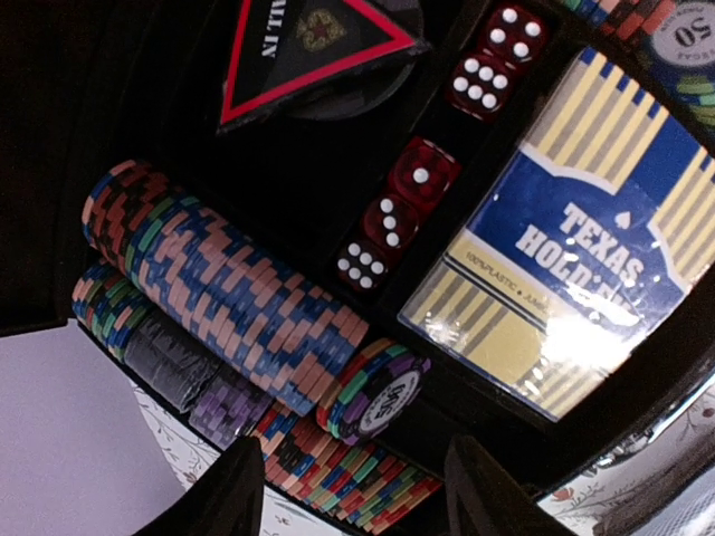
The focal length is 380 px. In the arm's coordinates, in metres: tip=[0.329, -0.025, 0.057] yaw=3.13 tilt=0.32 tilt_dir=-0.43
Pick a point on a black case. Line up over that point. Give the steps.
Black case: at (110, 83)
Spot straight below the gripper: (371, 417)
Error right in the picture ≈ -0.085 m
Error up in the picture ≈ 0.104 m
Picture right, in the arm's axes = (cos(yaw), sin(yaw)) = (cos(3.13), sin(3.13)) = (-1.000, 0.012)
Picture up, in the arm's axes = (-sin(yaw), cos(yaw)) = (-0.012, -1.000)
Move = error right × picture right + error up × picture up = -0.085 × (-1.000, 0.012) + 0.104 × (-0.012, -1.000) = (0.084, -0.105) m
Goal = tip + move = (0.329, -0.025) + (0.084, -0.105) = (0.413, -0.130) m
Length of the move = √(0.084² + (-0.105)²) = 0.134 m
Lined up before moving (within 0.02 m)? 0.134 ≥ 0.02, so no
